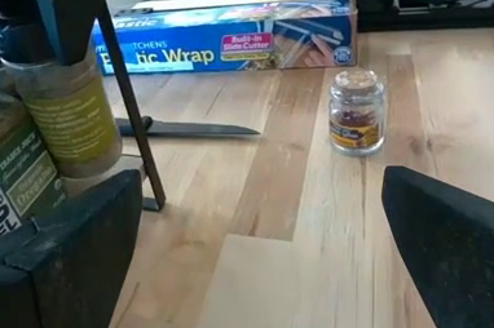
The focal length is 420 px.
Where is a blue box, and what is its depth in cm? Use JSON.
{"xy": [273, 34], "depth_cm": 44.6}
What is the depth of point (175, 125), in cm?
40.1
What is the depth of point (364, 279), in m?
0.235
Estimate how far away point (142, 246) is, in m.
0.285
